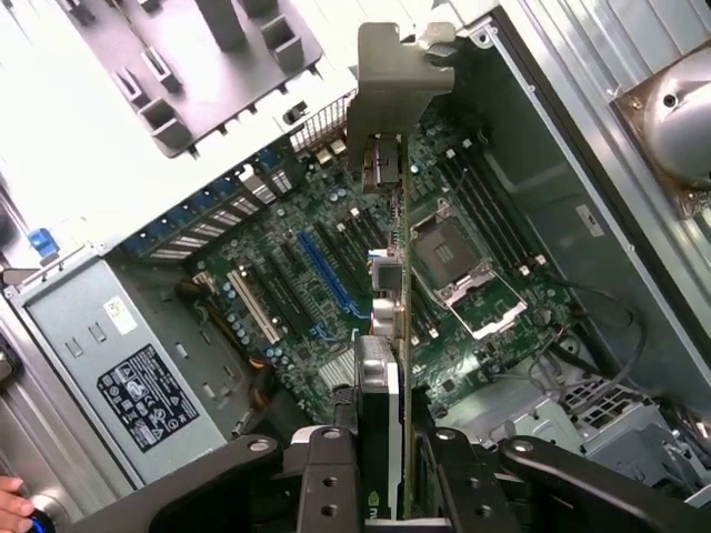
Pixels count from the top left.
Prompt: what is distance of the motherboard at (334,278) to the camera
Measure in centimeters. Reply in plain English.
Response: Looks like 46.0 cm.

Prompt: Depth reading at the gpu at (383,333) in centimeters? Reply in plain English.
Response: The depth is 15.2 cm.

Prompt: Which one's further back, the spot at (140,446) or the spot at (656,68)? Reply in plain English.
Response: The spot at (656,68) is further.

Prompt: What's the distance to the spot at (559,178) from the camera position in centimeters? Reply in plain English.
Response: Looks like 35.3 cm.

